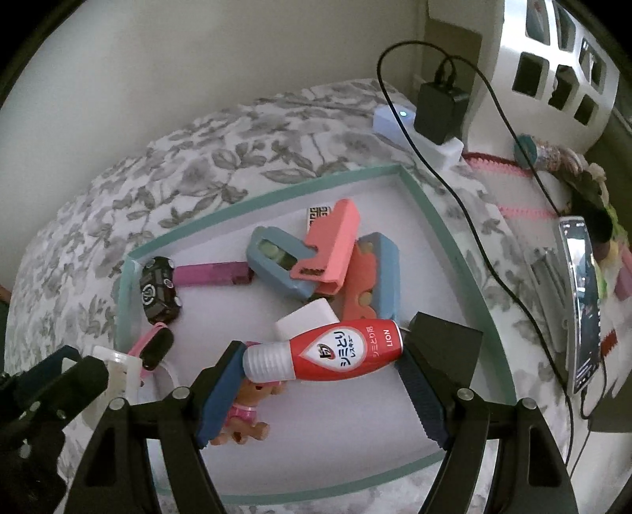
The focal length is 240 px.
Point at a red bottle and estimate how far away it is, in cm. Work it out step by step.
Location: (343, 350)
Edges: (317, 328), (328, 381)
Apparent span = √((328 − 317)² + (381 − 328)²) = 54 px
Actual span ≈ 2.5 cm
Distance = focal length × actual span ÷ apparent span = 240 × 2.5 ÷ 54 = 11.1 cm
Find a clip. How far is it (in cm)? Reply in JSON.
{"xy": [332, 234], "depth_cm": 16.0}
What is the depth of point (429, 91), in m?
0.170
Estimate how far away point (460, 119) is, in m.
0.189
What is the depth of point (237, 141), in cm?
29.2
